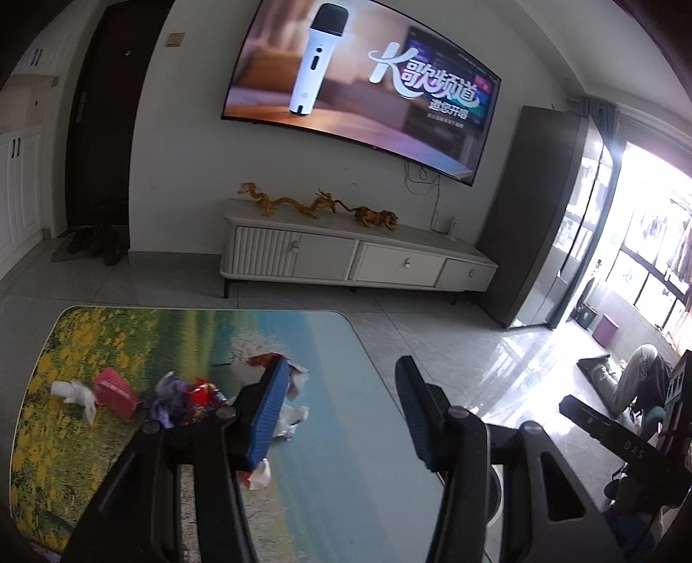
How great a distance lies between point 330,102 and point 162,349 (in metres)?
1.223

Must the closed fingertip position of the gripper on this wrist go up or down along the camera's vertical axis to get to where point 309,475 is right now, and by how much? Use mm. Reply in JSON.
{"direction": "down", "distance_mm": 170}

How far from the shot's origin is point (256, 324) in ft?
1.424

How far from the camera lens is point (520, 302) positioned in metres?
1.596

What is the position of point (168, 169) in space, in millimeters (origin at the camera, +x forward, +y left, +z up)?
(1004, 859, 601)

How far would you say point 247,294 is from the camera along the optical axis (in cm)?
126.8

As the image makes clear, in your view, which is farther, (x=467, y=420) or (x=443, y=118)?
(x=443, y=118)

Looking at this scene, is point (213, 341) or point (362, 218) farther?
point (362, 218)

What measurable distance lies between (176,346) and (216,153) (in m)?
1.086

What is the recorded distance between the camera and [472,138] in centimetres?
133.6

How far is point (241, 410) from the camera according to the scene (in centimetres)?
7.9

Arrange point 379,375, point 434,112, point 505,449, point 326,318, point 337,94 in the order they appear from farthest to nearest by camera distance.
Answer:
point 434,112 → point 337,94 → point 326,318 → point 379,375 → point 505,449

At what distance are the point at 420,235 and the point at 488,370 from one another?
35.71 inches

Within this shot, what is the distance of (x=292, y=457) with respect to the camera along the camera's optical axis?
0.258 metres

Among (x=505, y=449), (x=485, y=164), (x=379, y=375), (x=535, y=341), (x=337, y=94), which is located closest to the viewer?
(x=505, y=449)

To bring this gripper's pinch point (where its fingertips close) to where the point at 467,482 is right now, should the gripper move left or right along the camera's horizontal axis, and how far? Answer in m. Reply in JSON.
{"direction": "right", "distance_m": 0.031}

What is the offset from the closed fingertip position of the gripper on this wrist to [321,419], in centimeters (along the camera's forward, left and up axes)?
(18.5, 2.7, -12.9)

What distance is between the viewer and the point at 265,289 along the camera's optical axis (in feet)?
4.429

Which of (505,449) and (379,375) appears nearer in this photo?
(505,449)

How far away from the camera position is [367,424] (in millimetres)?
325

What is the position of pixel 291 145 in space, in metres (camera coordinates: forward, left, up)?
(1.142, 0.250, 0.715)

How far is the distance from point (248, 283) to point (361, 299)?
642 millimetres

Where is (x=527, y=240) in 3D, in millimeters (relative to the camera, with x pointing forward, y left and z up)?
(1530, -1310, 366)

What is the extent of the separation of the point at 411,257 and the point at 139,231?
5.036 ft

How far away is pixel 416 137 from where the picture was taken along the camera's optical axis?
4.105 ft

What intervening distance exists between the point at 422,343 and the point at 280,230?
89.1cm

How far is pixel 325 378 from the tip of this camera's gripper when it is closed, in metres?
0.265
